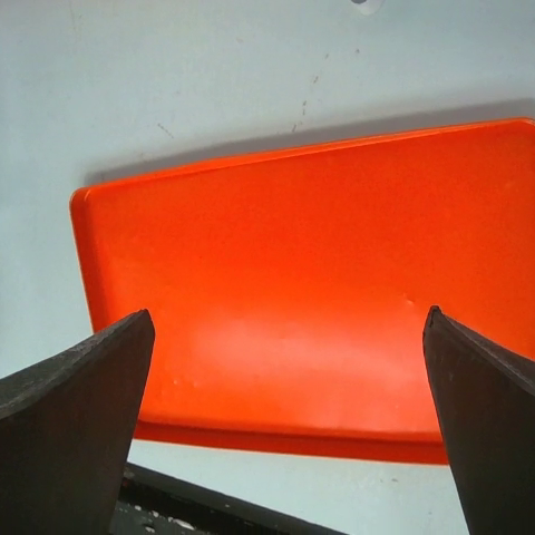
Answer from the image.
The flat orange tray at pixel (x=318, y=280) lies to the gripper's right.
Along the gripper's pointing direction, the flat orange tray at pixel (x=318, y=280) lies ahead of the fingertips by 11.1 cm.
